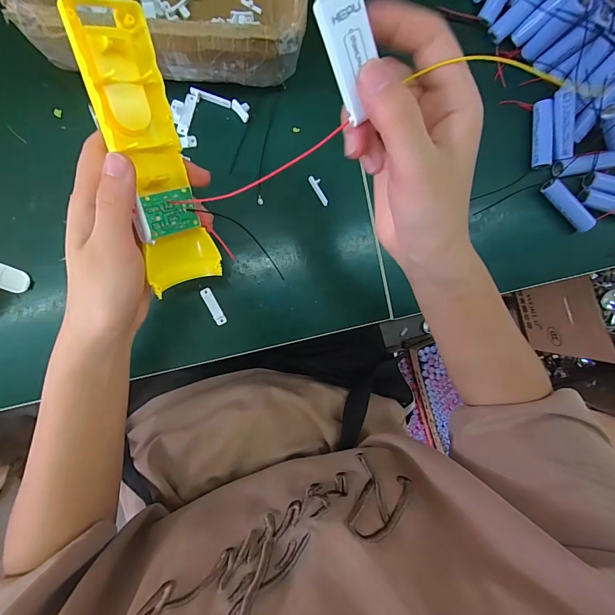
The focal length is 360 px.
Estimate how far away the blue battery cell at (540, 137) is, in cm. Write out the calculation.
Edges: (541, 100), (541, 167)
Physical size ~ 7.0 cm
Apparent size = 167 - 100 = 67 px
Depth = focal length * physical size / apparent size = 360 * 7.0 / 67 = 37.6 cm
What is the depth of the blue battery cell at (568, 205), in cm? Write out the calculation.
Edges: (547, 183), (590, 230)
Physical size ~ 6.7 cm
Apparent size = sqrt((590 - 547)**2 + (230 - 183)**2) = 64 px
Depth = focal length * physical size / apparent size = 360 * 6.7 / 64 = 37.7 cm
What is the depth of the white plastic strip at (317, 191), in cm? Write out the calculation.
Edges: (310, 175), (328, 205)
Physical size ~ 3.4 cm
Apparent size = sqrt((328 - 310)**2 + (205 - 175)**2) = 35 px
Depth = focal length * physical size / apparent size = 360 * 3.4 / 35 = 35.0 cm
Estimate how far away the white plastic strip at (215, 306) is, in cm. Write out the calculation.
Edges: (203, 288), (223, 325)
Physical size ~ 4.0 cm
Apparent size = sqrt((223 - 203)**2 + (325 - 288)**2) = 42 px
Depth = focal length * physical size / apparent size = 360 * 4.0 / 42 = 34.3 cm
